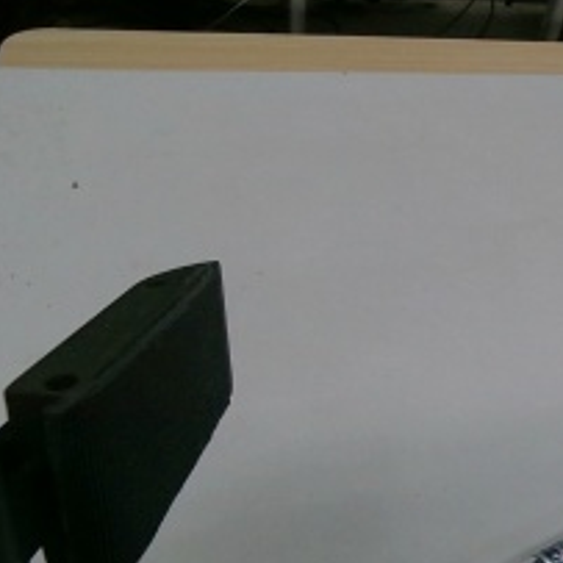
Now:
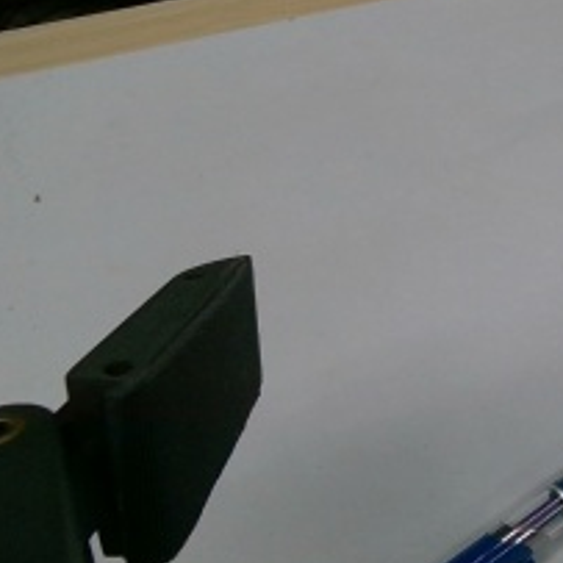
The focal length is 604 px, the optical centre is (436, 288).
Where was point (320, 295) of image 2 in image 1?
[335, 328]
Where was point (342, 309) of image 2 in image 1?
[355, 345]
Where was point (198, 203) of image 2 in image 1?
[231, 220]
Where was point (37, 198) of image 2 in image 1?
[74, 184]
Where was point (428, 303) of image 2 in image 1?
[439, 356]
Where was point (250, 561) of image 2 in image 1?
out of view
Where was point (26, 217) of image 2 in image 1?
[60, 200]
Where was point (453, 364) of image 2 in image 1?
[455, 418]
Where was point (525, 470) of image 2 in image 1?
[513, 534]
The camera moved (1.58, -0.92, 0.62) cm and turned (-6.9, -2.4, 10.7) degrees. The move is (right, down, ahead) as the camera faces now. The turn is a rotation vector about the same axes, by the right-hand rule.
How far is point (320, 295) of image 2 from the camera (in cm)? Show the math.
Same point in image 1: (335, 328)
Lens distortion: small
Without the rotation = (335, 328) rotated by (6.9, 2.4, -10.7) degrees = (363, 271)
Disparity in x = 363 - 320 = 43 px
Pixels from centre = 363 - 436 = -73 px
Depth = (focal length * move right - pixels from centre * move ahead) / disparity = (604 * 1.58 - (-73) * 0.62) / 43 = (954.32 - (-45.26)) / 43 = 999.58 / 43 = 23.2 cm
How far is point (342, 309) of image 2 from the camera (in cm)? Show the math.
Same point in image 1: (355, 345)
Lens distortion: small
Without the rotation = (355, 345) rotated by (6.9, 2.4, -10.7) degrees = (386, 284)
Disparity in x = 386 - 342 = 44 px
Pixels from centre = 386 - 436 = -50 px
Depth = (focal length * move right - pixels from centre * move ahead) / disparity = (604 * 1.58 - (-50) * 0.62) / 44 = (954.32 - (-31)) / 44 = 985.32 / 44 = 22.4 cm
